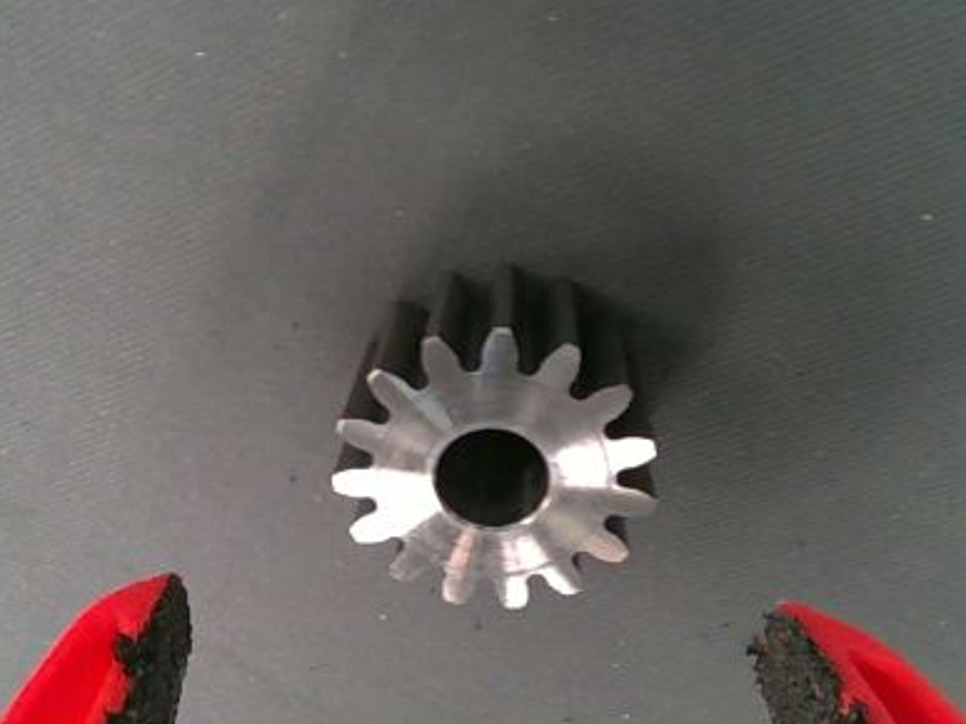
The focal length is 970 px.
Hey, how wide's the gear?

roughly 3.9 cm

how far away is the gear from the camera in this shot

Depth: 13.0 cm.

